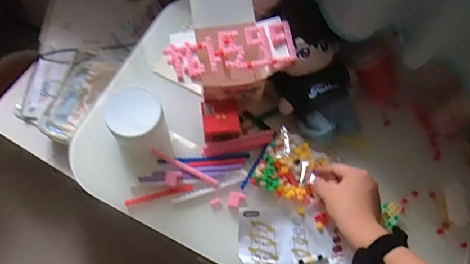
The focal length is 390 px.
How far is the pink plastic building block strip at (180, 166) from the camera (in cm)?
55.9
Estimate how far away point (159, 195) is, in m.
0.546
